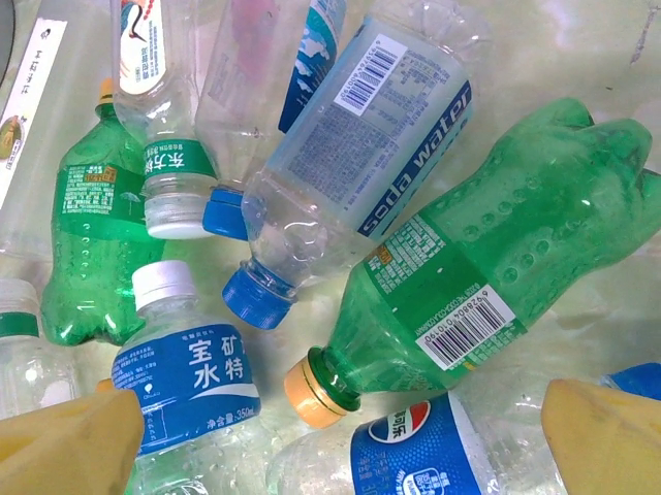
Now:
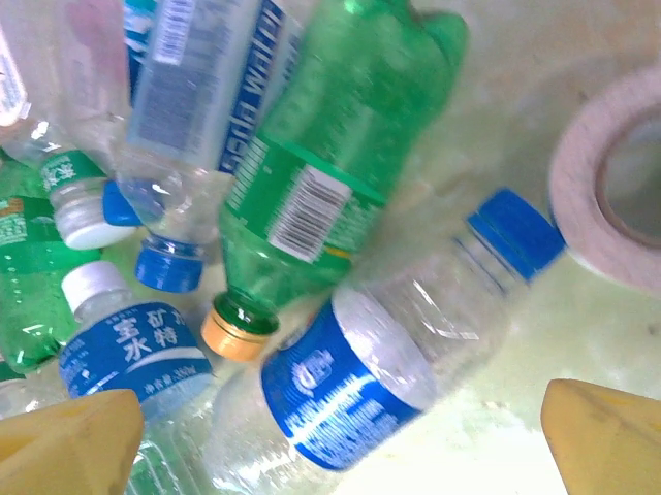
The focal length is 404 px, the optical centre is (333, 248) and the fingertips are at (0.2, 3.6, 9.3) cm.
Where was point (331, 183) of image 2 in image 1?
[500, 306]
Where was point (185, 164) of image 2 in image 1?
[331, 216]
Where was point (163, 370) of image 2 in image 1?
[228, 408]
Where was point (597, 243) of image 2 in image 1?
out of view
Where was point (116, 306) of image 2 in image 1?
[187, 317]
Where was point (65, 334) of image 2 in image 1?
[118, 323]
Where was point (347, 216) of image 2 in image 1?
[497, 337]
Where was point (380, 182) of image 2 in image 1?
[536, 313]
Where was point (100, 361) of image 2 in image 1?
[168, 379]
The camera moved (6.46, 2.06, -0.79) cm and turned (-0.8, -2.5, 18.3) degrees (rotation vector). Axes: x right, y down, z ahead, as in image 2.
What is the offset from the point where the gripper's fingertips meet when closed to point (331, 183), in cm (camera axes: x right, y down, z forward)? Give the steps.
Same point in image 1: (500, 306)
Lens distortion: small
Without the rotation = (500, 306) rotated by (0.8, 2.5, -18.3) degrees = (530, 242)
Parallax in x = 530 - 331 = 199 px
Pixels from centre = 530 - 333 = 197 px
Depth = (focal length * move right - pixels from centre * move ahead) / parallax = (404 * 6.46 - 197 * (-0.79)) / 199 = (2609.84 - (-155.63)) / 199 = 2765.47 / 199 = 13.9 cm
Right of the camera = (x - centre x) * depth / focal length = (331 - 333) * 13.9 / 404 = -0.1 cm
Down from the camera = (y - centre y) * depth / focal length = (183 - 248) * 13.9 / 404 = -2.2 cm
Offset = (right, down, depth) - fingertips = (-0.1, -2.2, 13.9) - (0.2, 3.6, 9.3) = (-0.3, -5.8, 4.6) cm
If I closed now, would that point be between the fingertips? no
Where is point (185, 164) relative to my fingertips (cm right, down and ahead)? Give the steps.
Same point in image 1: (331, 216)
Lens distortion: small
Without the rotation = (331, 216) rotated by (0.8, 2.5, -18.3) degrees = (337, 210)
Parallax in x = 337 - 185 = 152 px
Pixels from centre = 337 - 333 = 4 px
Depth = (focal length * move right - pixels from centre * move ahead) / parallax = (404 * 6.46 - 4 * (-0.79)) / 152 = (2609.84 - (-3.16)) / 152 = 2613 / 152 = 17.2 cm
Right of the camera = (x - centre x) * depth / focal length = (185 - 333) * 17.2 / 404 = -6.3 cm
Down from the camera = (y - centre y) * depth / focal length = (164 - 248) * 17.2 / 404 = -3.6 cm
Offset = (right, down, depth) - fingertips = (-6.3, -3.6, 17.2) - (0.2, 3.6, 9.3) = (-6.5, -7.2, 7.9) cm
If I closed now, would that point be between the fingertips? no
